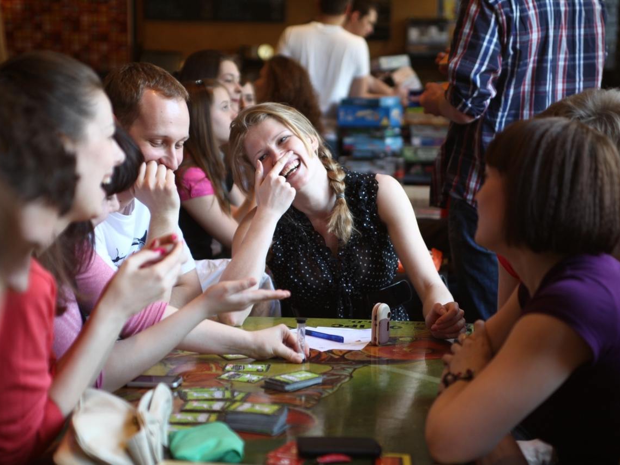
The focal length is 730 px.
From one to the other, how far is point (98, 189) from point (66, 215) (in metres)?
0.08

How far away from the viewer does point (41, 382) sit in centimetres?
109

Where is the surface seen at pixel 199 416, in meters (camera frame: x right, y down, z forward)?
(-0.19, 0.32, 1.28)

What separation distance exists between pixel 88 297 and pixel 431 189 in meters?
1.94

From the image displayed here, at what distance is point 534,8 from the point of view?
2.76 meters

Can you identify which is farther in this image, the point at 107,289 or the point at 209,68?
the point at 209,68

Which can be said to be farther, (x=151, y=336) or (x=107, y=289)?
(x=151, y=336)

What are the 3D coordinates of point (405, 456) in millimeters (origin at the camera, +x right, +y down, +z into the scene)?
(150, 350, 1148)

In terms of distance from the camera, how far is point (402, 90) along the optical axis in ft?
18.6

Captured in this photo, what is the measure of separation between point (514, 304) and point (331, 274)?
35.2 inches

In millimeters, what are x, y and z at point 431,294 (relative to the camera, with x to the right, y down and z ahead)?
(341, 173, 2055)

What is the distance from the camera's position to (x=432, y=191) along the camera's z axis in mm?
3196

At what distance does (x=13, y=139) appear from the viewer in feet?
2.88

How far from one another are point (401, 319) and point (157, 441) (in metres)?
1.39

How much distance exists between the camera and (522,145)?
122 cm

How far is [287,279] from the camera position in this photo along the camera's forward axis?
7.67 feet

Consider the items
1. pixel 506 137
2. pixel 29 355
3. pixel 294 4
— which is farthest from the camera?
pixel 294 4

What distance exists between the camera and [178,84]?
2197mm

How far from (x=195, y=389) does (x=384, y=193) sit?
106 cm

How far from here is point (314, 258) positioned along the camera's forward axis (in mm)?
2309

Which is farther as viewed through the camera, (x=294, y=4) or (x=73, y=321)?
(x=294, y=4)

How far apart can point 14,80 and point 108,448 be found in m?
0.61

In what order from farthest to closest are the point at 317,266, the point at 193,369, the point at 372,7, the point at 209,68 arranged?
the point at 372,7 → the point at 209,68 → the point at 317,266 → the point at 193,369
